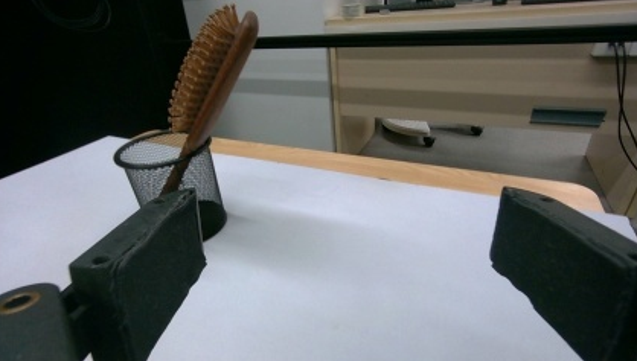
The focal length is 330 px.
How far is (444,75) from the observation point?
1.285 m

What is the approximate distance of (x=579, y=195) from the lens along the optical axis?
15.58 inches

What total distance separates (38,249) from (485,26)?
1.273 metres

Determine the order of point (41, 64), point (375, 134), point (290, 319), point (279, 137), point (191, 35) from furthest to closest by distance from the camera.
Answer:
1. point (375, 134)
2. point (279, 137)
3. point (191, 35)
4. point (41, 64)
5. point (290, 319)

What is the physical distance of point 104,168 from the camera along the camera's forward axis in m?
0.524

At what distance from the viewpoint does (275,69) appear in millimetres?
1548

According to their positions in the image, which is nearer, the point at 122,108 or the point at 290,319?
the point at 290,319

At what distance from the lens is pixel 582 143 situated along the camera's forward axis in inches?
70.82

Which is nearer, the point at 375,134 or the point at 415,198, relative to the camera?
the point at 415,198

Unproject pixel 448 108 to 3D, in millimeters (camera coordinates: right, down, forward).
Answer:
(530, -291, 1345)

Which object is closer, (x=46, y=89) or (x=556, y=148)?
(x=46, y=89)

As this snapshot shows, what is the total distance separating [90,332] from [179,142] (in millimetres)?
317

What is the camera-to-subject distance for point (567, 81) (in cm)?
111.3

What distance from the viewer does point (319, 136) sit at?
1.633 metres

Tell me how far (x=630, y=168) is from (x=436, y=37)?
90.2 cm

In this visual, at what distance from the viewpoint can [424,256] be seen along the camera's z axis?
299 mm

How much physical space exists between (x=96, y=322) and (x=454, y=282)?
0.265m

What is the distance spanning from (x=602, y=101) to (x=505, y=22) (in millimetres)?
427

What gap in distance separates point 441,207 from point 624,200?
1302 millimetres

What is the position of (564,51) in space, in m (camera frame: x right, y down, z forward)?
(0.806, -0.424, 1.077)

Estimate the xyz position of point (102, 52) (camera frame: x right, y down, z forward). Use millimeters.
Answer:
(-907, -538, 1380)

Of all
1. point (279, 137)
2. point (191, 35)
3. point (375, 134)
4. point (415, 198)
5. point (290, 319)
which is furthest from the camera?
point (375, 134)

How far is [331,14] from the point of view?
1.367 m
